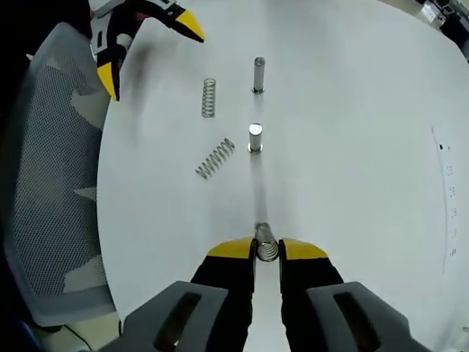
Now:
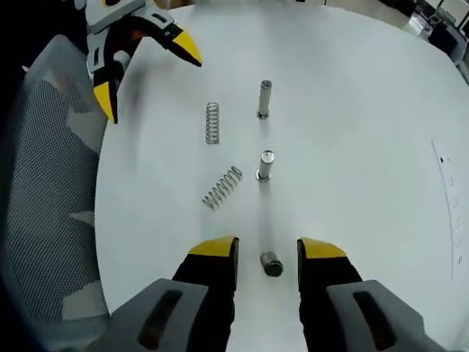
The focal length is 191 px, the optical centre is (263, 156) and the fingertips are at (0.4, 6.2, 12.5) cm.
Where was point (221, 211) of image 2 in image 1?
[214, 181]
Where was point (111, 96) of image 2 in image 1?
[113, 76]
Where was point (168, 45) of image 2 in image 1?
[171, 24]
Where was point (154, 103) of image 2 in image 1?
[155, 81]
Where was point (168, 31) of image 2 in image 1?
[171, 11]
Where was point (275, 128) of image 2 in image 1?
[269, 103]
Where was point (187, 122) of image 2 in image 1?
[186, 98]
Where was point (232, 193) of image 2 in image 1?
[224, 163]
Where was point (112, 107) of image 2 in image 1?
[114, 86]
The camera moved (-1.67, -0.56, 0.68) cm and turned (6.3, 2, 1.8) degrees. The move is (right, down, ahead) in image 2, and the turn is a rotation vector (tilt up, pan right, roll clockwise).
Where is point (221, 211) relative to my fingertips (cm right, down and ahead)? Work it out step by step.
Same point in image 1: (214, 181)
Lens distortion: small
With the camera's turn undone = (214, 181) rotated by (-6.3, -2, -1.8) degrees = (207, 205)
Parallax in x = 207 − 221 = -14 px
Pixels from centre = 207 − 263 = -56 px
Depth = (focal length × move right − pixels from centre × move ahead) ÷ parallax = (191 × (-1.67) − (-56) × 0.68) ÷ (-14) = (-318.97 − (-38.08)) ÷ (-14) = -280.89 ÷ (-14) = 20.1 cm
Right of the camera ≈ -4.6 cm
Down from the camera ≈ 6.1 cm
Offset = (right, down, depth) − fingertips = (-4.6, 6.1, 20.1) − (0.4, 6.2, 12.5) = (-5.0, -0.1, 7.6) cm
If I closed now, would that point be between the fingertips? no
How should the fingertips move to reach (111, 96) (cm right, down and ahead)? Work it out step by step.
Same point in image 1: (113, 76)
Lens distortion: too large to triangulate
Depth ≈ 14.8 cm
Right of the camera ≈ -16.2 cm
Down from the camera ≈ -6.4 cm
Offset = (right, down, depth) − fingertips = (-16.2, -6.4, 14.8) − (0.4, 6.2, 12.5) = (-16.6, -12.6, 2.3) cm
If I closed now, would that point be between the fingertips? no
